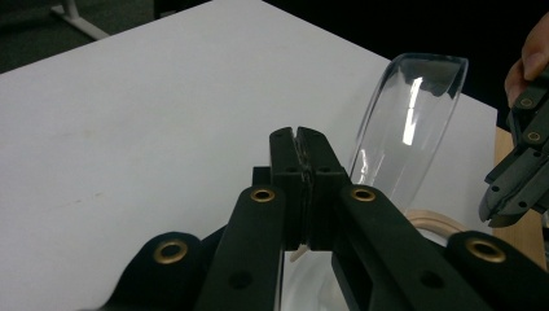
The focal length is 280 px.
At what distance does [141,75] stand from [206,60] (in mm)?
90

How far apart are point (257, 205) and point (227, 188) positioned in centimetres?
18.7

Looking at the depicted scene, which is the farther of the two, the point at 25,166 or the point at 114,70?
the point at 114,70

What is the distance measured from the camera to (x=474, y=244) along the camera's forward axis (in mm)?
60

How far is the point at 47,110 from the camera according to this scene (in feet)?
0.875

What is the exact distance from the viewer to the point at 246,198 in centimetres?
7.6

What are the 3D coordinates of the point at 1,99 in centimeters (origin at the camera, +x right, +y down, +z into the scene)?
(-25.7, -5.3, 26.3)

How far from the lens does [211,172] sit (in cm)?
26.2

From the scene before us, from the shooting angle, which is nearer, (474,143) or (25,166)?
(25,166)

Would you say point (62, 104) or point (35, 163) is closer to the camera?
point (35, 163)

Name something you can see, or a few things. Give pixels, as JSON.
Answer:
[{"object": "raised lid", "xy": [414, 117]}]

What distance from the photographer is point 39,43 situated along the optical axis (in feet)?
4.685

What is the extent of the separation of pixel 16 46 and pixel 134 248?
1769 millimetres

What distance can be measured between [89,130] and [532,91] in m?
0.339

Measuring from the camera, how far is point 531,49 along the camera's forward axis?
0.571ft

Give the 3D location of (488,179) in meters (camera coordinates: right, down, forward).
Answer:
(0.120, 0.013, 0.156)

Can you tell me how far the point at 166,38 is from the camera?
0.396 meters

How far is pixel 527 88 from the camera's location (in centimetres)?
16.4
